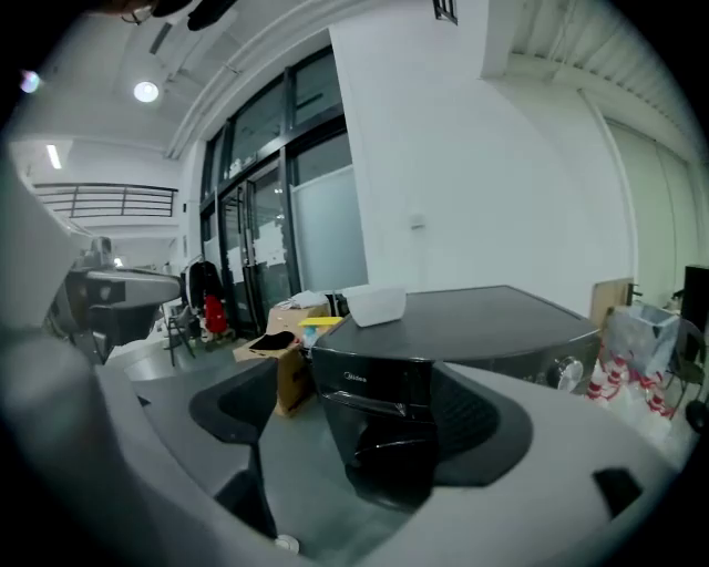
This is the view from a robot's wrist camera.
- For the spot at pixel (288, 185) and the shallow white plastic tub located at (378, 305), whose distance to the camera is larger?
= spot at pixel (288, 185)
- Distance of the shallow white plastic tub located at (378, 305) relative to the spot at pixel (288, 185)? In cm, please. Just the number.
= 198.4
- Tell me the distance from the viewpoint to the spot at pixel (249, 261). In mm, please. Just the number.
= 2104
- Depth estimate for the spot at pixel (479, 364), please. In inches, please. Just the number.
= 7.9
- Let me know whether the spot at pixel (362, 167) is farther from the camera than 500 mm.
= Yes.
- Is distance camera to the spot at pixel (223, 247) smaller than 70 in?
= No.
